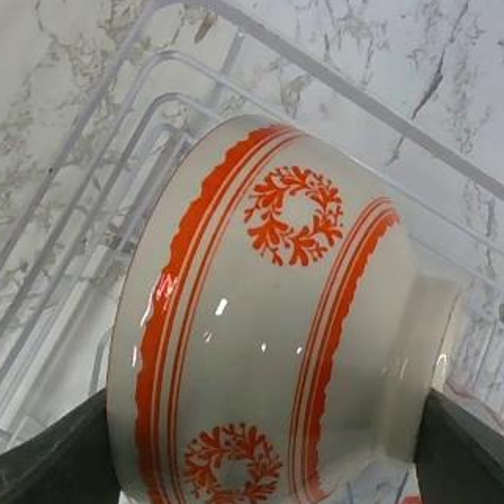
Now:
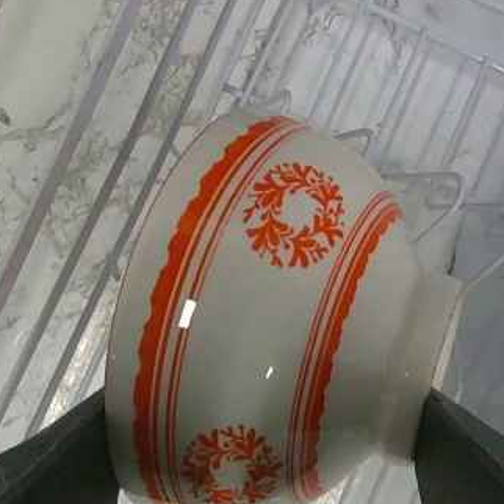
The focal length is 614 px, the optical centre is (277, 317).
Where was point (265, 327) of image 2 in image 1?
moved
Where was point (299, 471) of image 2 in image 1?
moved
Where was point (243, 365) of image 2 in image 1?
moved
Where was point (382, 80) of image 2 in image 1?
hidden
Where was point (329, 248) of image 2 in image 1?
moved
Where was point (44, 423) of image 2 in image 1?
out of view
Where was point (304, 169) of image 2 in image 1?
moved
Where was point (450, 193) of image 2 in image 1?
hidden
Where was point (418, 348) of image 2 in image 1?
moved
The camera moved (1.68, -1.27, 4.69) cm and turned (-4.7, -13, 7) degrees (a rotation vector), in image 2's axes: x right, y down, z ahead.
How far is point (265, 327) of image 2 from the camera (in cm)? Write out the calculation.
Match in image 1: it moved, so can't triangulate
Depth by eye: about 12.2 cm
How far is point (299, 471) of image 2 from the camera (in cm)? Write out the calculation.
Match in image 1: it moved, so can't triangulate
Depth by eye: about 13.4 cm
